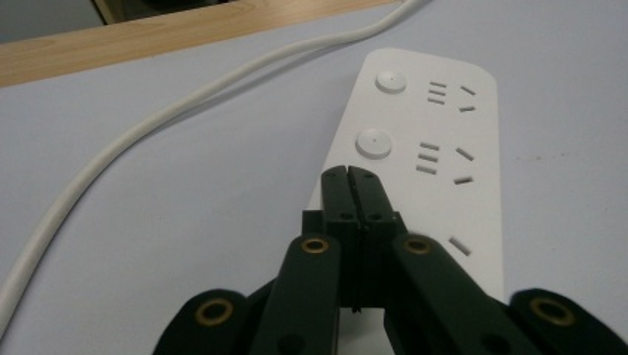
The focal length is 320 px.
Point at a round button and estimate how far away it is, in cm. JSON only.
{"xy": [373, 142], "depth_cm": 13.0}
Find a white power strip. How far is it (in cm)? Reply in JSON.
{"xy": [416, 135], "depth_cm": 13.5}
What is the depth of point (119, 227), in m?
0.141
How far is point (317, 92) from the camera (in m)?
0.196
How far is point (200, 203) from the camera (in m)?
0.149
